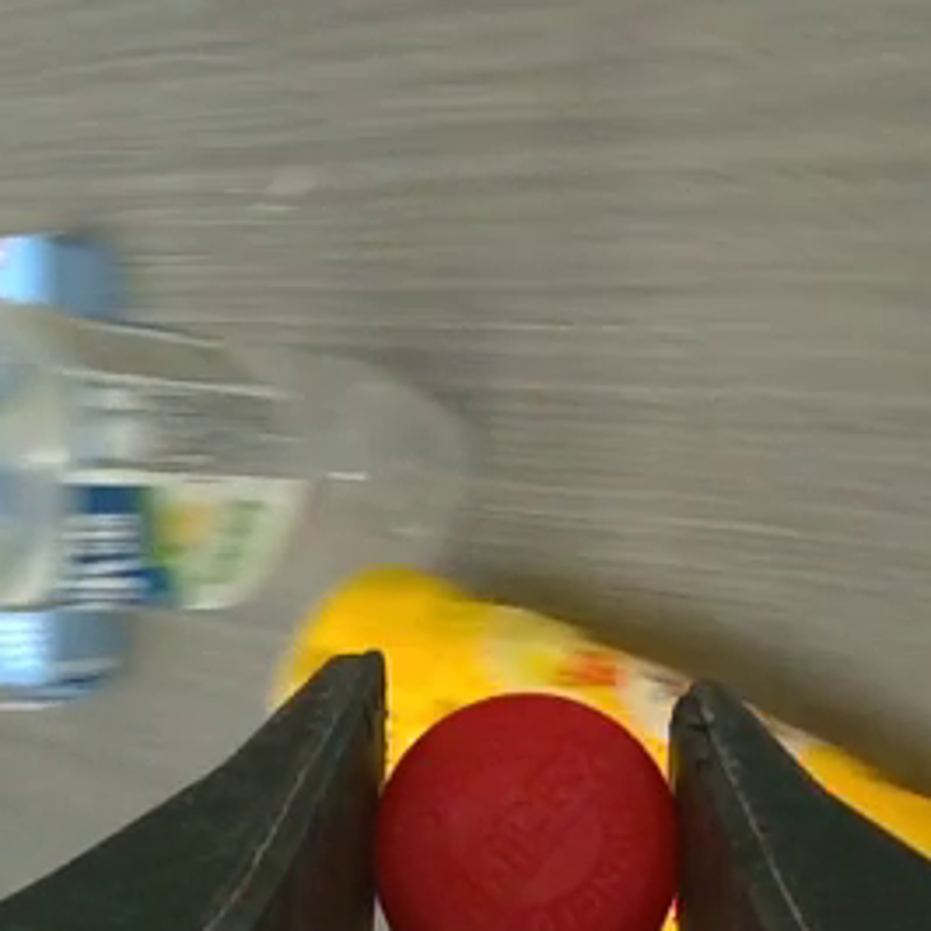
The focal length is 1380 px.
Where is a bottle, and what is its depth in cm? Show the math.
Location: (29, 456)
Opposite edges: (78, 320), (78, 603)
Size in the image = 603 - 320 = 283 px
True size ≈ 6.4 cm
Depth = focal length × true size / size in the image = 1380 × 6.4 / 283 = 31.2 cm
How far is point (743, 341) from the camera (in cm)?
36.3
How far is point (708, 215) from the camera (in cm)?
36.8
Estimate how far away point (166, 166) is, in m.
0.488
